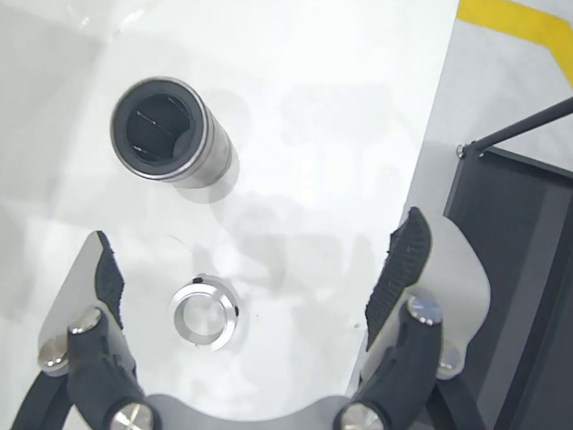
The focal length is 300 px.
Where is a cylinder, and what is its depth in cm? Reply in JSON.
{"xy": [165, 135], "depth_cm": 17.9}
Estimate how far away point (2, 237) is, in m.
0.237
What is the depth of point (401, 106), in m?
0.199
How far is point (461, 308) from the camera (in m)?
0.081
